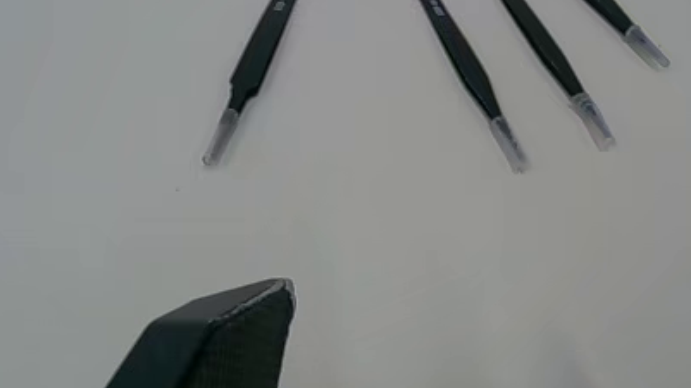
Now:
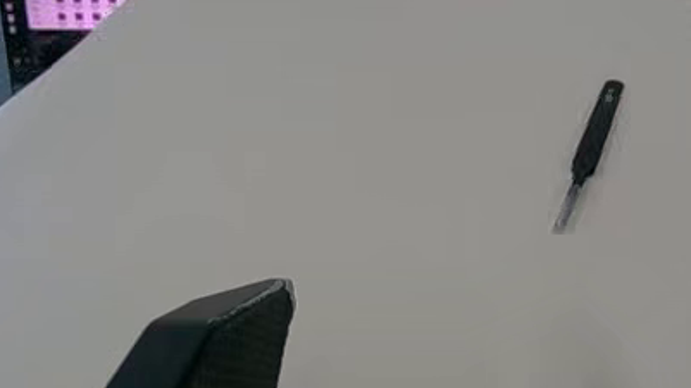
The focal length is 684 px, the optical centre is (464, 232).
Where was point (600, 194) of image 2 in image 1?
[264, 114]
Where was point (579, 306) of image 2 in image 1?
[230, 253]
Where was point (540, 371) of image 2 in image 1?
hidden
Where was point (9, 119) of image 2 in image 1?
out of view
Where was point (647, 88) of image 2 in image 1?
out of view
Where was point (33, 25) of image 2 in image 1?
out of view
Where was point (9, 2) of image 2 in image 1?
out of view
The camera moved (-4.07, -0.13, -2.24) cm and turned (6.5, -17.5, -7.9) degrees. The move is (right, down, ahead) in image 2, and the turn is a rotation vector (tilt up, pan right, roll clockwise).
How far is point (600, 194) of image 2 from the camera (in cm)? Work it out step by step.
In image 1: (264, 114)
Lens distortion: small
With the camera's turn undone = (264, 114) rotated by (-6.5, 17.5, 7.9) degrees = (491, 185)
Disparity in x = 491 - 600 = -109 px
Pixels from centre = 491 - 464 = 27 px
Depth = (focal length * move right - pixels from centre * move ahead) / disparity = (684 * (-4.07) - 27 * (-2.24)) / (-109) = (-2783.88 - (-60.48)) / (-109) = -2723.4 / (-109) = 25.0 cm
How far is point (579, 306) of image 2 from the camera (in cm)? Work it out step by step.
In image 1: (230, 253)
Lens distortion: small
With the camera's turn undone = (230, 253) rotated by (-6.5, 17.5, 7.9) degrees = (440, 311)
Disparity in x = 440 - 579 = -139 px
Pixels from centre = 440 - 464 = -24 px
Depth = (focal length * move right - pixels from centre * move ahead) / disparity = (684 * (-4.07) - (-24) * (-2.24)) / (-139) = (-2783.88 - 53.76) / (-139) = -2837.64 / (-139) = 20.4 cm
